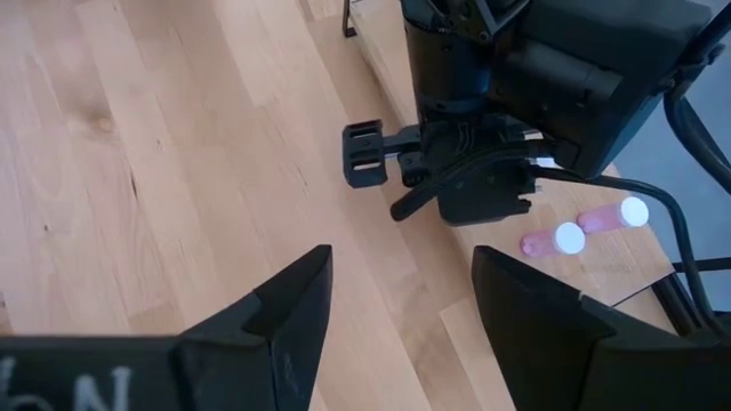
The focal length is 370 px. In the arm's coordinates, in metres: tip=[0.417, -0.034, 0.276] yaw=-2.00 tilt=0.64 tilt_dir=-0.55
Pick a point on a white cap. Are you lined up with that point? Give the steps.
White cap: pixel (569, 238)
Going straight down, the gripper lands at: (352, 290)
Error right in the picture ≈ 0.175 m
Error up in the picture ≈ 0.041 m
Picture right, in the arm's axes = (cos(yaw), sin(yaw)) = (cos(-2.00), sin(-2.00)) = (-0.416, -0.909)
Picture up, in the arm's axes = (-sin(yaw), cos(yaw)) = (0.909, -0.416)
Move = error right × picture right + error up × picture up = 0.175 × (-0.416, -0.909) + 0.041 × (0.909, -0.416) = (-0.036, -0.176) m
New position = tip + move = (0.417, -0.034) + (-0.036, -0.176) = (0.381, -0.210) m
Distance to move = √((-0.036)² + (-0.176)²) = 0.180 m
Lined up (within 0.02 m)? 0.180 ≥ 0.02, so no
